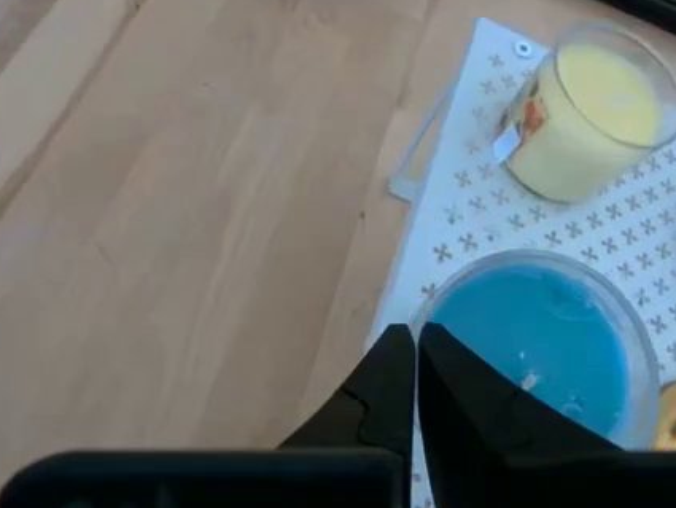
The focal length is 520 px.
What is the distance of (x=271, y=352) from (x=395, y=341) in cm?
20.6

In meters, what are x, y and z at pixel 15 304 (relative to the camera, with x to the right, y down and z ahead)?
(-0.168, 0.027, 0.273)

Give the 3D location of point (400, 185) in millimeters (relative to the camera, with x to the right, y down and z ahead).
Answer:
(42, -46, 348)

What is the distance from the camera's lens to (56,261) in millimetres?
286

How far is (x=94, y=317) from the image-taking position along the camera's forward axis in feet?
0.914

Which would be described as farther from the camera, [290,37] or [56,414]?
[290,37]

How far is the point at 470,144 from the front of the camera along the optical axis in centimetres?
19.9

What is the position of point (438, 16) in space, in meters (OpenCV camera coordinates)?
(0.083, -0.195, 0.421)

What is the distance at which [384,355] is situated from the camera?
0.087m

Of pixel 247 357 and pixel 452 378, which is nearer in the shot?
pixel 452 378

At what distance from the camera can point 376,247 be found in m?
0.328

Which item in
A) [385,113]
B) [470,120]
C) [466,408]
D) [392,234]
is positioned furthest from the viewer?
[385,113]

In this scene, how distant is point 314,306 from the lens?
0.305m

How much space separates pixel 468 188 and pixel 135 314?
0.192 meters

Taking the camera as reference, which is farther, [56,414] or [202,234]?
[202,234]

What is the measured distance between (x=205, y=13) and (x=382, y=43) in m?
0.131

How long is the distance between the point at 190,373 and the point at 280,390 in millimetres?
49

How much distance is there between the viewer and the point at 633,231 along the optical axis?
0.653ft

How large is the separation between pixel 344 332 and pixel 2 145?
0.226 m

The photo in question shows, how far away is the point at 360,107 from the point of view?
0.368 m

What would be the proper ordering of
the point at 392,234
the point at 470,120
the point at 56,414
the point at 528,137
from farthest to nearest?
the point at 392,234 → the point at 56,414 → the point at 470,120 → the point at 528,137

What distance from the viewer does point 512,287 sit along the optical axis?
114 millimetres

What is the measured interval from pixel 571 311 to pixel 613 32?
12.1cm
